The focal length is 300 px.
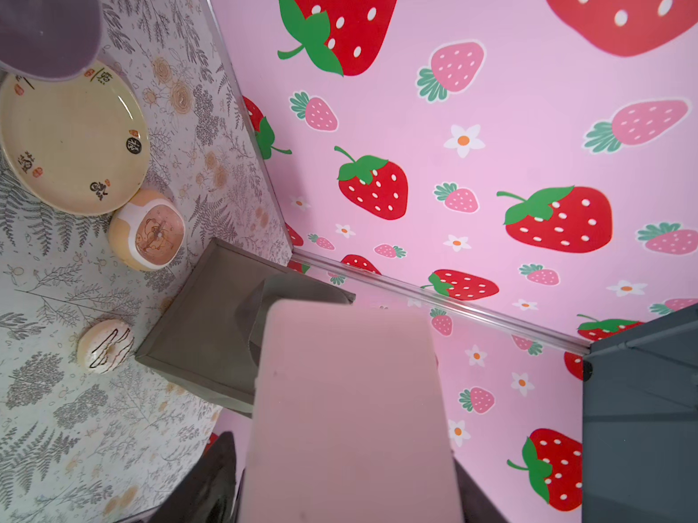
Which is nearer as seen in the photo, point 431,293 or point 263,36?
point 263,36

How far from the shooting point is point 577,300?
2.473 ft

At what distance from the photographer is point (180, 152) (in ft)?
1.478

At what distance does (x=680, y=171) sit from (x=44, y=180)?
777 mm

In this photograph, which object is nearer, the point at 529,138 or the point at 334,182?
the point at 529,138

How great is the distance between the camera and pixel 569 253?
642mm

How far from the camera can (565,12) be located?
34.2 cm

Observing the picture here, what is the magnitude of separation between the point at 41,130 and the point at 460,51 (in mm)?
480

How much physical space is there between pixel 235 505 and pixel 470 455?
878 mm

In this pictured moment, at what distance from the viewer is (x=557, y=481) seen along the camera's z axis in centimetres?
74.1

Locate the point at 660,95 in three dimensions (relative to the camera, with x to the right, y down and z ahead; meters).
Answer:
(0.361, -0.180, 0.378)

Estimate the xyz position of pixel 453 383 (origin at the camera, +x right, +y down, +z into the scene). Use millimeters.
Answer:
(294, 327, 860)

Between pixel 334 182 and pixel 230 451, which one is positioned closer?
pixel 230 451

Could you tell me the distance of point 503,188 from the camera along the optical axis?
56.4 cm

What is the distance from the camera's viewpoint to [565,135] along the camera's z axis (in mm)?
449

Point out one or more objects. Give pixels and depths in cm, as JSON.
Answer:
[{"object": "purple bowl", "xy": [21, 34], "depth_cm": 25.2}]

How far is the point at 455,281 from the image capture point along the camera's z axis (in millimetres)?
867

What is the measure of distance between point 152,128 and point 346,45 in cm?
29.5
